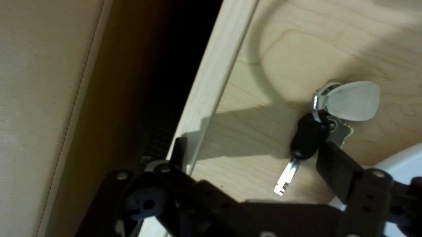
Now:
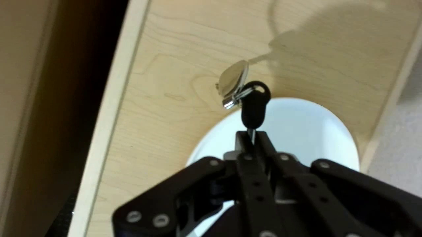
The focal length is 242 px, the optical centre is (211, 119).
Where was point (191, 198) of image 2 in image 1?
on the gripper
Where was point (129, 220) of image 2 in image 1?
on the gripper
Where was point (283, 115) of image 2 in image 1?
out of view
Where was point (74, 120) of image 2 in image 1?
[136, 117]
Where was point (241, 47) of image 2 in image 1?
out of view
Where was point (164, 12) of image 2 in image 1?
out of view
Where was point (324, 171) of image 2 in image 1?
on the gripper
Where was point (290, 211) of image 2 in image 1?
on the gripper
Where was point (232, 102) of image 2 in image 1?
moved
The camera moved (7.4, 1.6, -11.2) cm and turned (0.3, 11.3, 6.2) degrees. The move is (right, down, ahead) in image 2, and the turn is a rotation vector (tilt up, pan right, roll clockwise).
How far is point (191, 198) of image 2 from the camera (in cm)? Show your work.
Match in image 1: it moves with the camera, so can't triangulate
Depth ≈ 10.2 cm
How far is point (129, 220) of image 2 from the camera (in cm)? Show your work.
Match in image 1: it moves with the camera, so can't triangulate
Depth ≈ 8.2 cm
